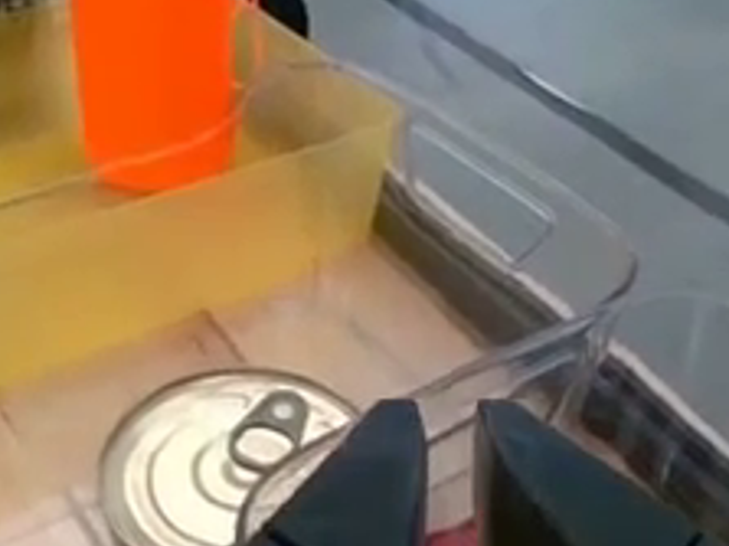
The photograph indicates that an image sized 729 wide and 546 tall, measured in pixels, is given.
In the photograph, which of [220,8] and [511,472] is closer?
[511,472]

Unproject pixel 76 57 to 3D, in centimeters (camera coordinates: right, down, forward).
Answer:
(-13.3, -10.0, 48.8)

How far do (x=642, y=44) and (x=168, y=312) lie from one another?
100.99 inches

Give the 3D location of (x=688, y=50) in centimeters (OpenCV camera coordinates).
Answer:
(84.1, -57.9, 276.8)

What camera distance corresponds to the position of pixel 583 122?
7.942 feet

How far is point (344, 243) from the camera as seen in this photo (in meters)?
0.468

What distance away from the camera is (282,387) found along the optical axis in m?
0.348

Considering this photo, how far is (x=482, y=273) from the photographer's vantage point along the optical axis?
1.476 feet

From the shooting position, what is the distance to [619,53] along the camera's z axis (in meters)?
2.722

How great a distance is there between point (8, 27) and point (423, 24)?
2.364 m

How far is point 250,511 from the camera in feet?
1.009

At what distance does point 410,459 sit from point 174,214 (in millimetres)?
324

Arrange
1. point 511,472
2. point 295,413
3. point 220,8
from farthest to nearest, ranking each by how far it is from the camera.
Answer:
point 220,8 → point 295,413 → point 511,472

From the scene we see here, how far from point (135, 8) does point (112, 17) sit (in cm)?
1.2

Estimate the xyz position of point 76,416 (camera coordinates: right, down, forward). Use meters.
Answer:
(-0.107, 0.053, 0.393)

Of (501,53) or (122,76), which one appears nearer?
(122,76)

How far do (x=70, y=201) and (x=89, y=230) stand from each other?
0.125 metres

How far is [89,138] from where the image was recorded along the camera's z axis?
20.02 inches

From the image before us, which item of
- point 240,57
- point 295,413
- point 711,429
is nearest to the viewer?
point 295,413

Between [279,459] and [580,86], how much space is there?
2370 millimetres

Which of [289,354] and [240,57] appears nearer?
[289,354]

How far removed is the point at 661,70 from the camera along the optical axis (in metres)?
2.670

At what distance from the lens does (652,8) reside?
2.990 metres
